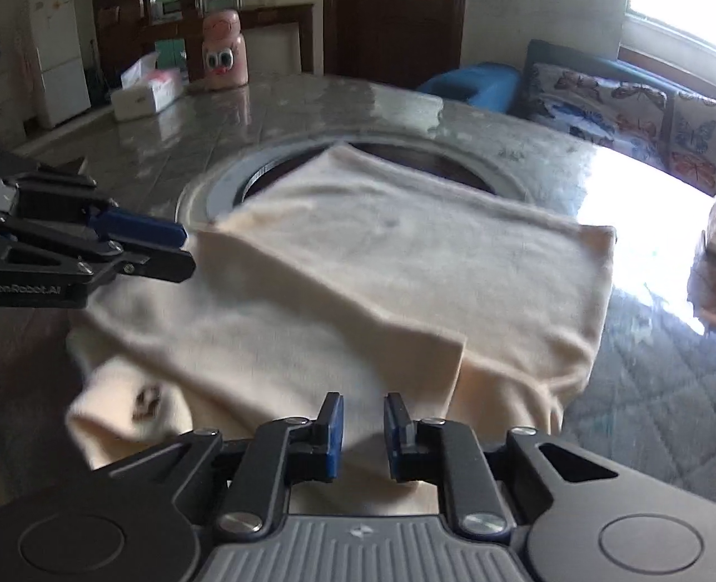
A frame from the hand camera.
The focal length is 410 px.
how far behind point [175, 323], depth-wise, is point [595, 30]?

1176 millimeters.

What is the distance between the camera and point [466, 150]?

443 millimeters.

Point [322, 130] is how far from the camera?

478 millimeters.

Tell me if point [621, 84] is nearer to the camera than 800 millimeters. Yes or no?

No.

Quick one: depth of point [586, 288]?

249 millimeters.

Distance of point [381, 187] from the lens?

360 millimeters.

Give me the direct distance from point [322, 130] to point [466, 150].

174 millimeters.

